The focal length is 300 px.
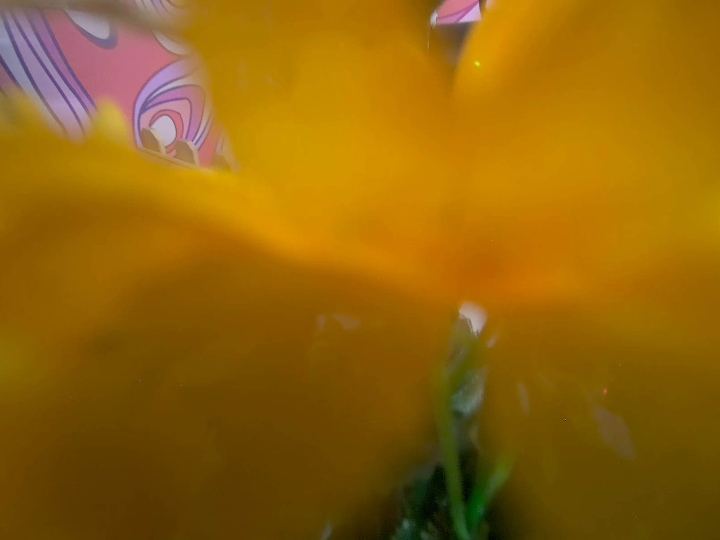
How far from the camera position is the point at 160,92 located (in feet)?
1.71

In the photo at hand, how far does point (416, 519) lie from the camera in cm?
6.0

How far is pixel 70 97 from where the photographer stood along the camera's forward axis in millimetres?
429

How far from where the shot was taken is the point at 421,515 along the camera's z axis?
0.06 meters

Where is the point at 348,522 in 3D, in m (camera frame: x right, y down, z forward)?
(-0.002, 0.047, 0.061)

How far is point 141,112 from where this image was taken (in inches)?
20.08

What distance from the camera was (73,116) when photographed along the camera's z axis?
0.44 meters

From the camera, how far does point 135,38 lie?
47.6cm

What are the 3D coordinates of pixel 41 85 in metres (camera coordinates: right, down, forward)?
(-0.416, -0.226, 0.401)

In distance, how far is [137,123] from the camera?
50.6cm

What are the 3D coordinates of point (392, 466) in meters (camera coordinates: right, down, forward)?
(0.007, 0.041, 0.068)

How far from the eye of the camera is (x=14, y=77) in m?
0.38
